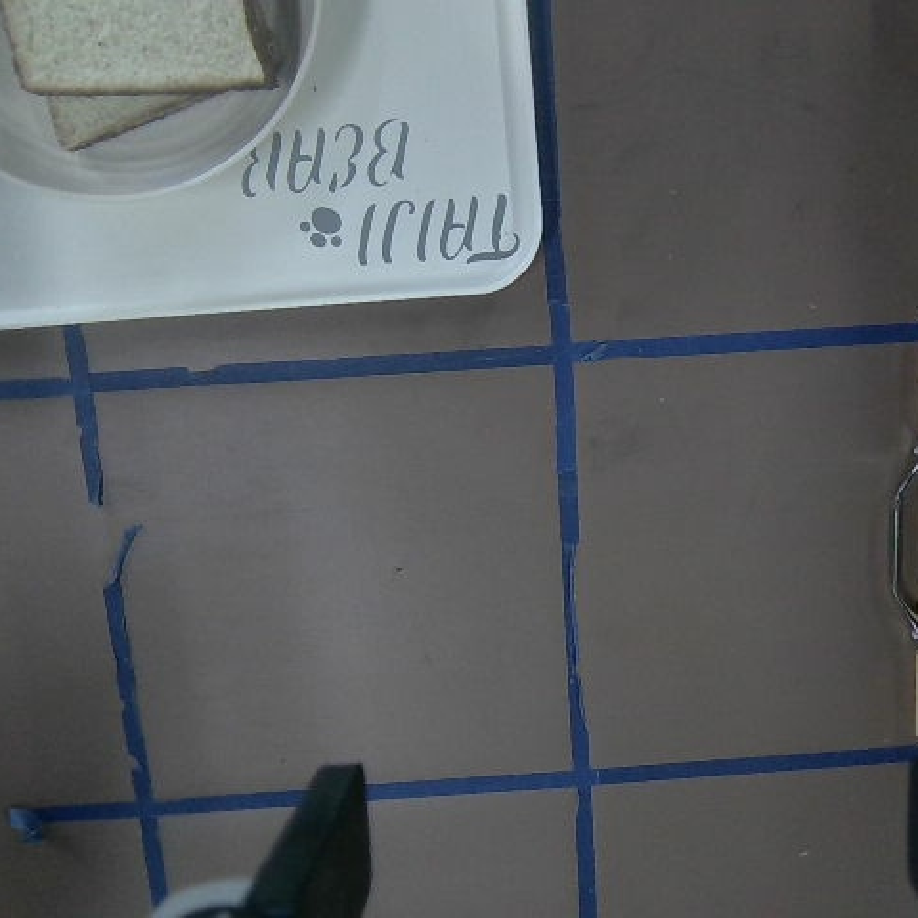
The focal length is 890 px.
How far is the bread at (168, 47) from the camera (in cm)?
38.6
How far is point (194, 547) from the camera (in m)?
0.465
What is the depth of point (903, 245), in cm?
45.5
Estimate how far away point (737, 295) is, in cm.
45.6
